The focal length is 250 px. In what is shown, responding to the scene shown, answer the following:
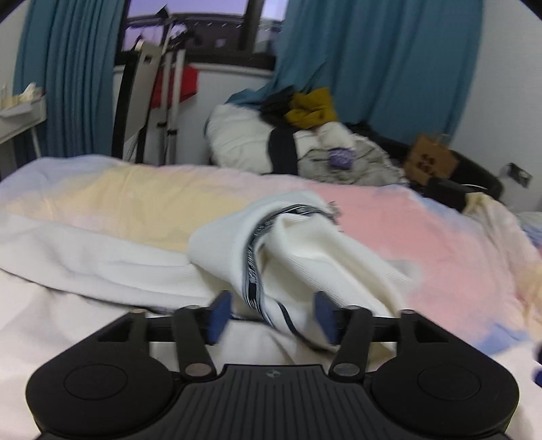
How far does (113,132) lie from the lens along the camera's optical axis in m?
0.680

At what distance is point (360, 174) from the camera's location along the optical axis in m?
1.046

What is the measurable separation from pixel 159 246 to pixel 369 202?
38.9cm

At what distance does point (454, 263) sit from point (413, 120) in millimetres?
1554

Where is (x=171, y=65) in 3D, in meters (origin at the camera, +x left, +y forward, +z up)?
(0.494, 0.968, 0.840)

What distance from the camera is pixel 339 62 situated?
1226 millimetres

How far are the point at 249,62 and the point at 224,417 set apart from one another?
5.449 feet

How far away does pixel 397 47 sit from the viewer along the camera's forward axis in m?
1.131

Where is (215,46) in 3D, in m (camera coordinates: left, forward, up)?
(0.367, 1.293, 1.248)

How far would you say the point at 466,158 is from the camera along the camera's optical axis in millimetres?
1319

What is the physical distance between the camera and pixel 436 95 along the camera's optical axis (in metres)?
1.366

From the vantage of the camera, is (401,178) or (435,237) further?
(401,178)

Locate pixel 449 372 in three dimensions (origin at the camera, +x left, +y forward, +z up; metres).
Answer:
(-0.049, 0.050, -0.038)

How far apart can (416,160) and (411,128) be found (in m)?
0.315

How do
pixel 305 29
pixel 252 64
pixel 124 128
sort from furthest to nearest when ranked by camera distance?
1. pixel 252 64
2. pixel 305 29
3. pixel 124 128

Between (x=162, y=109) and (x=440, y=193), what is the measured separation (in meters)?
1.449

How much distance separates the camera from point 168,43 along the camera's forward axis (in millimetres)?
874

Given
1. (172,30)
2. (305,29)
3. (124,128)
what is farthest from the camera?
(305,29)

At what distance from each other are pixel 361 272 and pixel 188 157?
1.550m

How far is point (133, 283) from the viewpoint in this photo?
0.215 metres

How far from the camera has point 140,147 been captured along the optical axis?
103.2 cm

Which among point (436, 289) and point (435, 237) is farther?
point (435, 237)

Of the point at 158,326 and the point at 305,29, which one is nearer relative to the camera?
the point at 158,326
